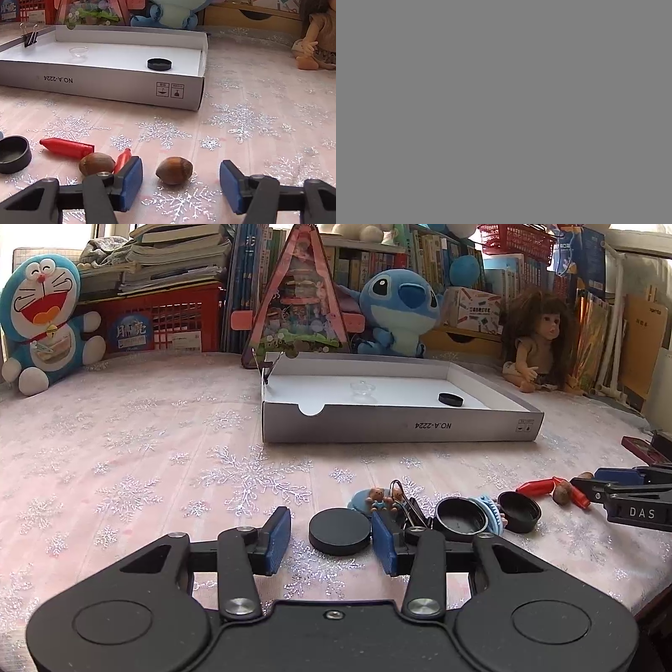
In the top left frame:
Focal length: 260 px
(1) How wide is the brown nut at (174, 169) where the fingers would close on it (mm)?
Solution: 21
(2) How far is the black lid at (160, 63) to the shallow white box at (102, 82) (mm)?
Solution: 120
